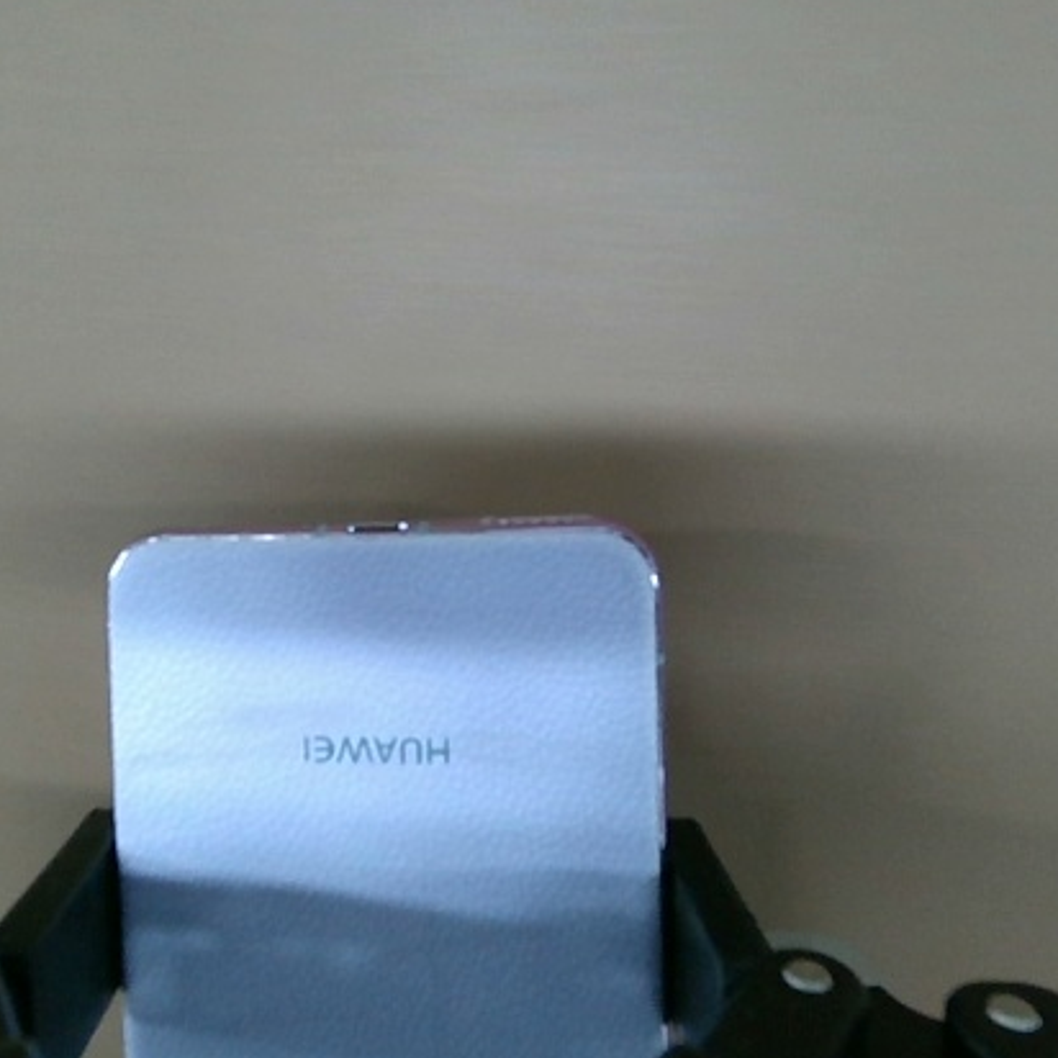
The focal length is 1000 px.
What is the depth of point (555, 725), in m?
0.122
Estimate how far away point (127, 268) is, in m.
0.168
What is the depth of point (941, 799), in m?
0.167
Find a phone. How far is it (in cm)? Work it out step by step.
Position in the image: (389, 792)
Edges: (117, 807), (664, 796)
Size in the image = sqrt((664 - 117)**2 + (807 - 796)**2) = 547 px
Actual size ~ 7.0 cm
Depth = focal length * actual size / size in the image = 1000 * 7.0 / 547 = 12.8 cm
